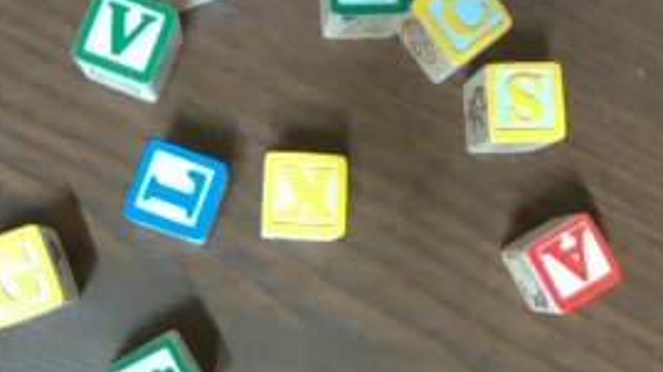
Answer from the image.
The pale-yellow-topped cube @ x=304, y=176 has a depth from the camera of 293 mm.
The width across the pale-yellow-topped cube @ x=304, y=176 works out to 30 mm.
